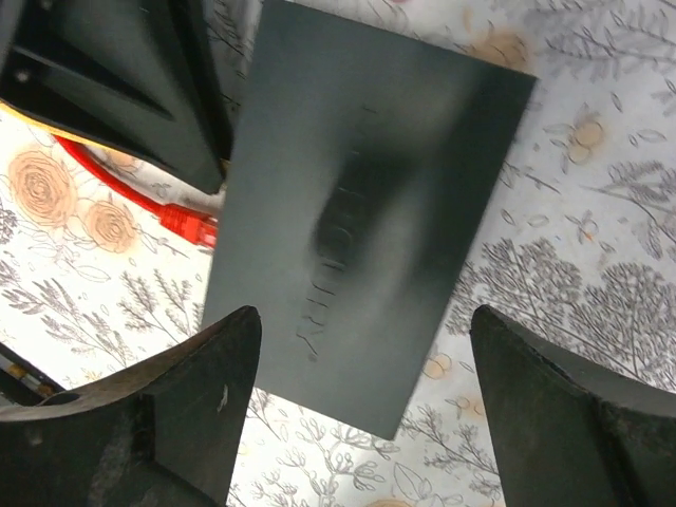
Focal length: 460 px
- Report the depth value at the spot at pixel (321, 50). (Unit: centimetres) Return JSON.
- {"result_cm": 16.0}
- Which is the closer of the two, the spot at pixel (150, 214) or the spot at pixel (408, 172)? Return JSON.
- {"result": "spot at pixel (408, 172)"}
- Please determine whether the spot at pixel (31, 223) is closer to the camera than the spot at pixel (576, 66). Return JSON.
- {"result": false}
